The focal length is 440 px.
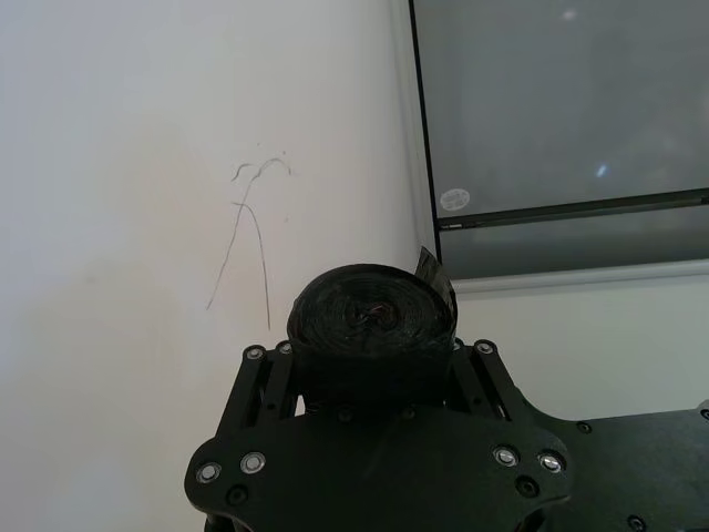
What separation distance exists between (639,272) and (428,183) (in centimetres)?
47.9

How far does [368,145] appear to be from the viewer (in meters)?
0.647

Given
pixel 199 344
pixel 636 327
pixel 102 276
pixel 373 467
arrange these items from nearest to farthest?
pixel 373 467 → pixel 102 276 → pixel 199 344 → pixel 636 327

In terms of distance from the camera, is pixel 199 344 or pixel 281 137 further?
pixel 281 137

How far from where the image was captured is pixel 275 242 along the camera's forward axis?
396 mm

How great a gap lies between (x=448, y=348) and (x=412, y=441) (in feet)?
0.106

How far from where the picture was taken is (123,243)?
0.803ft

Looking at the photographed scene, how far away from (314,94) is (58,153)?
0.306 meters

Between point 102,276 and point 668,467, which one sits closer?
point 668,467

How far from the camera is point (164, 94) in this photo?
262 mm

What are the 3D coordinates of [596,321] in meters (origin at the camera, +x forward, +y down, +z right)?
(0.815, 0.102, 0.457)

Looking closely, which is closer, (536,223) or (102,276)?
(102,276)

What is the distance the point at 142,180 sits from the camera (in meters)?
0.252

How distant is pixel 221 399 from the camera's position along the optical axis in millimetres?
325

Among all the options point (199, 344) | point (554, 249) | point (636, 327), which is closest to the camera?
point (199, 344)

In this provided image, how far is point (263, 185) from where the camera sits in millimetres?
372

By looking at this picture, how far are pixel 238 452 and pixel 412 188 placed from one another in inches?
34.26

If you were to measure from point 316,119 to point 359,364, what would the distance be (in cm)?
39.1

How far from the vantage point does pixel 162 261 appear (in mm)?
273

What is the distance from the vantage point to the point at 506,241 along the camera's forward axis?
1.018 metres

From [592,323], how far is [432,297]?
0.796 meters

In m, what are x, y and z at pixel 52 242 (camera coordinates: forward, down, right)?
(0.206, -0.012, -0.143)

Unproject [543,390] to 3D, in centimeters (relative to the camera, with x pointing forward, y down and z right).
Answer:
(69.6, 19.8, 30.5)
